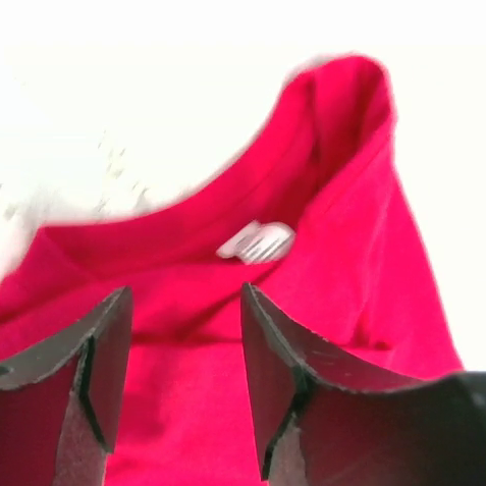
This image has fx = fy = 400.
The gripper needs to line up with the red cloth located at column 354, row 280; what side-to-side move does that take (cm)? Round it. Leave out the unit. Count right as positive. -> +8
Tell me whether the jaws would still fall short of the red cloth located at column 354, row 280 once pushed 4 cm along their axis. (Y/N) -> N
